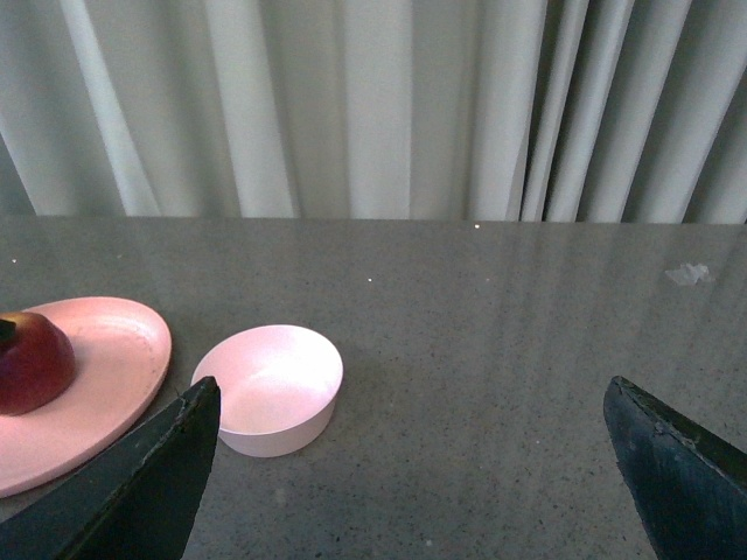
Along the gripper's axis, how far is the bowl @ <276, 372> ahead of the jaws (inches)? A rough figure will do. 10
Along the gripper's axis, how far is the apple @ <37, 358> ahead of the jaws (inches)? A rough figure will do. 9
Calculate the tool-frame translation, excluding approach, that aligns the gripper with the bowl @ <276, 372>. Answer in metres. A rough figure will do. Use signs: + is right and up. [-0.10, -0.22]
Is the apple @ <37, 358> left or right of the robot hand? left
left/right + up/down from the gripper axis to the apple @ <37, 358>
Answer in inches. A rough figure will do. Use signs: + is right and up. [-12, -7]
